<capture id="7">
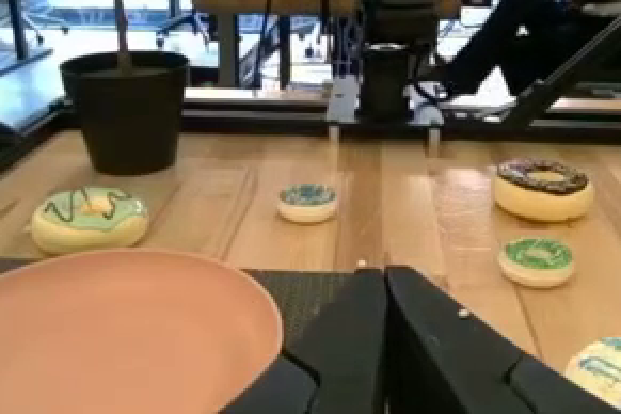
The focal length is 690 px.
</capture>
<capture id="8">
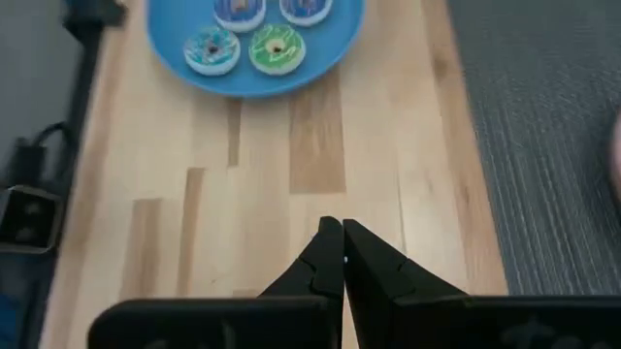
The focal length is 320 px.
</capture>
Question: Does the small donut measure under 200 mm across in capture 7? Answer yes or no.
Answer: Yes

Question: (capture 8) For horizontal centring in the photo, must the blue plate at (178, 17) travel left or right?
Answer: right

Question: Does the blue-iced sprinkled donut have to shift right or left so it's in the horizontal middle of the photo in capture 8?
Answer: right

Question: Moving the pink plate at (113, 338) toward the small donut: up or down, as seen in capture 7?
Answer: up

